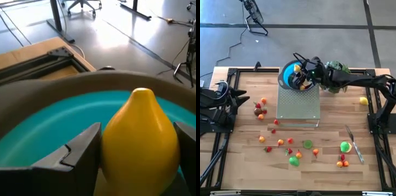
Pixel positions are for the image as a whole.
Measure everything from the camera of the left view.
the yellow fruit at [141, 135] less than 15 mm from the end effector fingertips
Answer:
no
